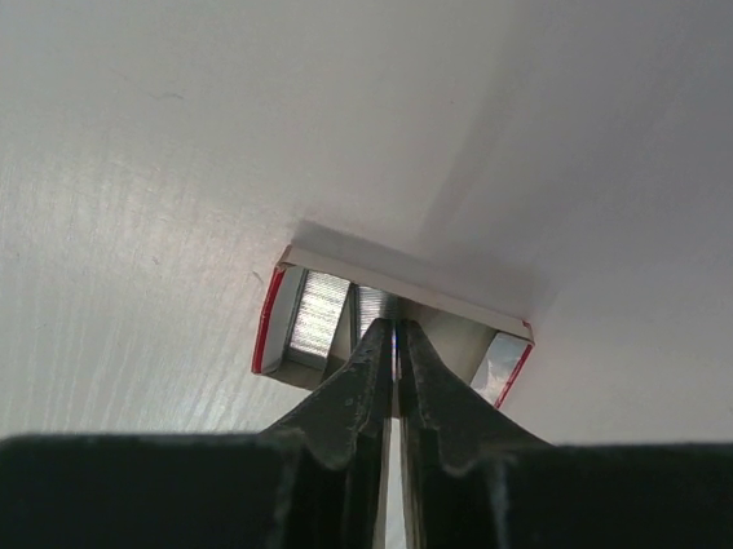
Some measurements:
Of the point at (283, 407) and the point at (96, 181), the camera is closer to the point at (96, 181).
The depth of the point at (528, 12) is 0.11 m.
From the viewpoint of this photo, the point at (641, 88) is 0.12 m away.
The estimated distance from the point at (596, 204) to the point at (641, 88) is 0.03 m.
The range from the camera to the point at (375, 171) is 0.13 m.
